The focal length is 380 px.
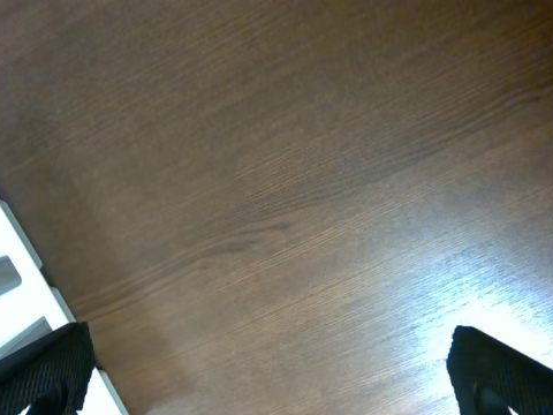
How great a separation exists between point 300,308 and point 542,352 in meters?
0.25

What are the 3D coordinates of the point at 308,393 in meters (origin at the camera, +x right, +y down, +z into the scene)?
(0.033, 0.198, 0.397)

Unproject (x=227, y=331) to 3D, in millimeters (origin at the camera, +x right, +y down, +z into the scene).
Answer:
(-51, 130, 390)

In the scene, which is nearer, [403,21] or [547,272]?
[403,21]

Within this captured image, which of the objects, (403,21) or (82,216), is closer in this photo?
(403,21)

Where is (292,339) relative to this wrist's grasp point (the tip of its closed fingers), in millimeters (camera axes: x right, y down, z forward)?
(19, 103, 296)

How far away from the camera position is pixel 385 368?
15.47 inches

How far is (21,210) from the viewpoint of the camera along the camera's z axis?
379 mm

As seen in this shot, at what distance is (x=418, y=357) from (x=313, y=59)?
32.1cm

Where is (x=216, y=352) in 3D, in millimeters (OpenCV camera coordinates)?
(-64, 153, 393)

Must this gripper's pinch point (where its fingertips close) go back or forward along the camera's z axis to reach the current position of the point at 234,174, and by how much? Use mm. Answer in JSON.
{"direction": "forward", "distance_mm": 278}

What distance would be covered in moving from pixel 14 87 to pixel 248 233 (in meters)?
0.28

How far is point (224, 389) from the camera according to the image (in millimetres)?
398

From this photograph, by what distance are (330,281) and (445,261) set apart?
0.12 metres

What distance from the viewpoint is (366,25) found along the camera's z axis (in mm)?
357

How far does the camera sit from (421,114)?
365mm

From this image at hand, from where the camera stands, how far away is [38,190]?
1.236ft

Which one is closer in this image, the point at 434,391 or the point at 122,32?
the point at 122,32

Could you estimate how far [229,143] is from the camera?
370 mm

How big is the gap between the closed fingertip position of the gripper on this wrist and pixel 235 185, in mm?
287

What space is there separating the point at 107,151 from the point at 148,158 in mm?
42

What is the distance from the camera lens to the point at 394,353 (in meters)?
0.39

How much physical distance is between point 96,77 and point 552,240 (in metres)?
0.48

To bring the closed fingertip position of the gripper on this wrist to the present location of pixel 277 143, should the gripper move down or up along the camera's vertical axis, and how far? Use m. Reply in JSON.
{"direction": "up", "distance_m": 0.098}

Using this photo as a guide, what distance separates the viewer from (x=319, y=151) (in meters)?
0.37
